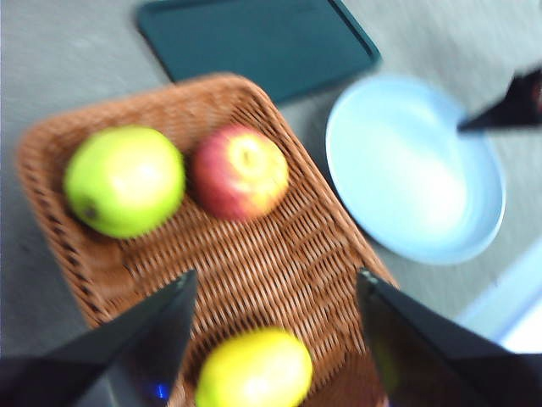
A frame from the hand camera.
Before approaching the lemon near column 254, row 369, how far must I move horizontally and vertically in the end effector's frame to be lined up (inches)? left 0.6 inches, down 4.4 inches
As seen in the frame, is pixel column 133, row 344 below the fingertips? yes
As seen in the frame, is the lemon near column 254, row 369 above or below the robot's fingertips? below
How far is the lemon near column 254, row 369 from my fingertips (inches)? 5.6 inches
